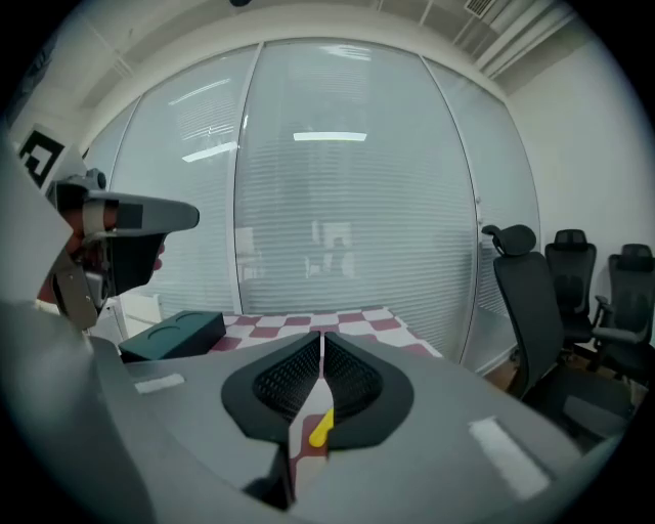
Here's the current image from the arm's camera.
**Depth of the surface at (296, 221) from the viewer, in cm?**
51.7 centimeters.

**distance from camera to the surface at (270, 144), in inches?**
19.2 inches.

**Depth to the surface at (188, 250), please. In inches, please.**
19.6 inches.

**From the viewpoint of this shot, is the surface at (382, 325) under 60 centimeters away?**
Yes.

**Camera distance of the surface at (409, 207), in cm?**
52.9 centimeters.

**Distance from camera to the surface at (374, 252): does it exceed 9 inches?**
Yes.

